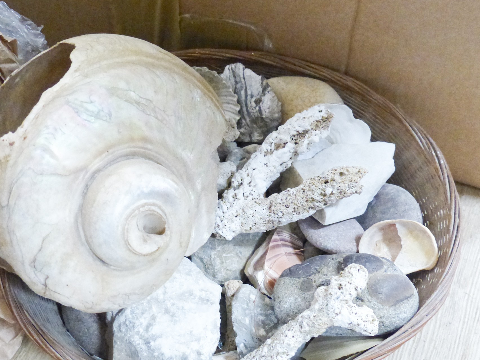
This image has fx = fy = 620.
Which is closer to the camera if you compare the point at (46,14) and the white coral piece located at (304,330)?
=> The white coral piece located at (304,330) is in front.
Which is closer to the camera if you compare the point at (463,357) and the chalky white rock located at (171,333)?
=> The chalky white rock located at (171,333) is in front.
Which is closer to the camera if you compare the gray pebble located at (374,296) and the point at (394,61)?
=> The gray pebble located at (374,296) is in front.
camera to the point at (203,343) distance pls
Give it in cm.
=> Around 50.4 centimeters.
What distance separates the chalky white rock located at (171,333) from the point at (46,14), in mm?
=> It comes to 361 millimeters.
